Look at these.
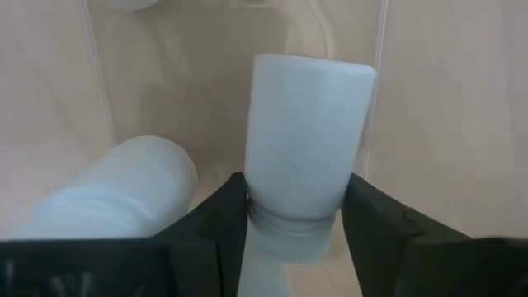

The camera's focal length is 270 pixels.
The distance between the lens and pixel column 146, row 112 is 11 centimeters.
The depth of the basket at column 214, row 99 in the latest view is 11 centimeters.
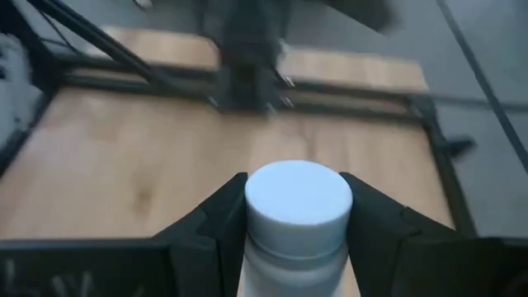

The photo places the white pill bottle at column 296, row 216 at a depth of 8 centimeters.
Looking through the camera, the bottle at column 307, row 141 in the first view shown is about 8 centimeters away.
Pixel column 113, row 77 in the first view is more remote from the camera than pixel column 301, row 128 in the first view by 3 centimeters.
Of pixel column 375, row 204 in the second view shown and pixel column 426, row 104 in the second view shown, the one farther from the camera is pixel column 426, row 104 in the second view shown.
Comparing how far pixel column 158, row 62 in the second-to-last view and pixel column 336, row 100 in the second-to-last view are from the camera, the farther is pixel column 158, row 62 in the second-to-last view.
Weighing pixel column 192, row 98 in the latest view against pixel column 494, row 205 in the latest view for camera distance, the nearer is pixel column 192, row 98 in the latest view.
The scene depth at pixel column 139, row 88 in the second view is 51 centimeters.
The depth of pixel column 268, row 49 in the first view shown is 11 centimeters.
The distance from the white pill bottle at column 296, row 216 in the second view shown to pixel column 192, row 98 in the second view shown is 47 centimeters.
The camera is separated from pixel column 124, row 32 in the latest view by 62 centimeters.
